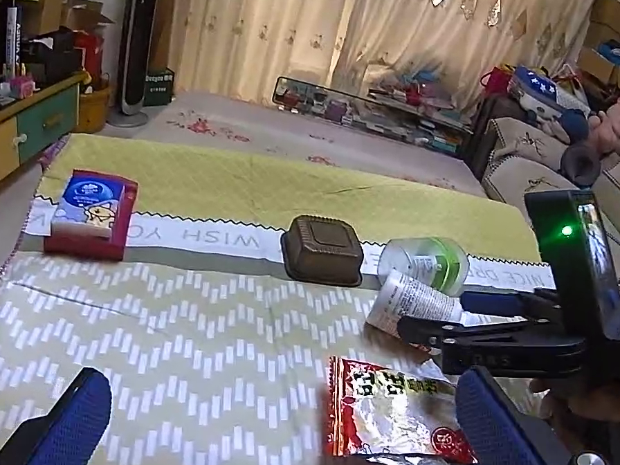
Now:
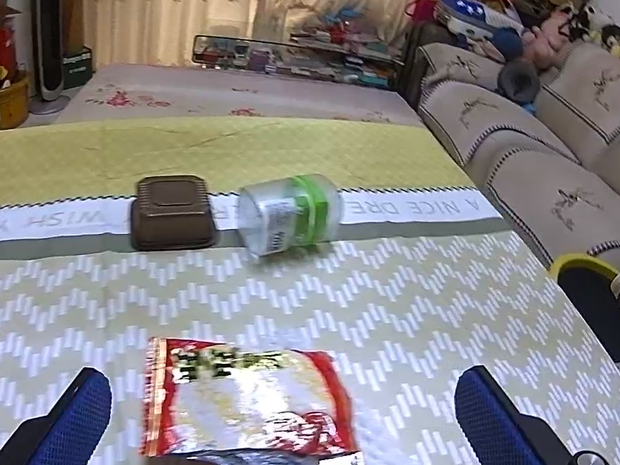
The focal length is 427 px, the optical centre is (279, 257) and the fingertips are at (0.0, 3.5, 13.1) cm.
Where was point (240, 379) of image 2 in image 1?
[407, 399]
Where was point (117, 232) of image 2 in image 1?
[273, 259]
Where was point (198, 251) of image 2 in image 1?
[346, 289]
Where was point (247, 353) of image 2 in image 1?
[410, 378]
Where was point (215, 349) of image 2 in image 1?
[386, 372]
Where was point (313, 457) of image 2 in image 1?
[460, 464]
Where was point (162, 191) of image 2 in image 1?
[319, 230]
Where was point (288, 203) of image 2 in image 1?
[432, 259]
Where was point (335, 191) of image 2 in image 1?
[464, 255]
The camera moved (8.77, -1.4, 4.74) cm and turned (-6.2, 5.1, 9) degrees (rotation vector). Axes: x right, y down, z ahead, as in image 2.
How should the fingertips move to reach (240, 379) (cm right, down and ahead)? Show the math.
Match in image 1: (407, 399)
Lens distortion: too large to triangulate
Depth by eye ≈ 21.1 cm
Right of the camera ≈ -2.0 cm
Down from the camera ≈ 6.2 cm
From the fingertips = (right, down, depth) - fingertips = (-2.0, 6.2, 21.1) - (0.0, 3.5, 13.1) = (-2.0, 2.7, 8.0) cm
Between the fingers? no
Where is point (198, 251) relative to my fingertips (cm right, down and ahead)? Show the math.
Match in image 1: (346, 289)
Lens distortion: small
Without the rotation = (346, 289) rotated by (6.2, -5.1, -9) degrees = (308, 235)
Parallax in x = 308 - 198 = 110 px
Pixels from centre = 308 - 279 = 29 px
Depth = (focal length * move right - pixels from centre * move ahead) / parallax = (427 * 8.77 - 29 * 4.74) / 110 = (3744.79 - 137.46) / 110 = 3607.33 / 110 = 32.8 cm
Right of the camera = (x - centre x) * depth / focal length = (198 - 279) * 32.8 / 427 = -6.2 cm
Down from the camera = (y - centre y) * depth / focal length = (251 - 257) * 32.8 / 427 = -0.5 cm
From the fingertips = (right, down, depth) - fingertips = (-6.2, -0.5, 32.8) - (0.0, 3.5, 13.1) = (-6.2, -4.0, 19.7) cm
Between the fingers? no
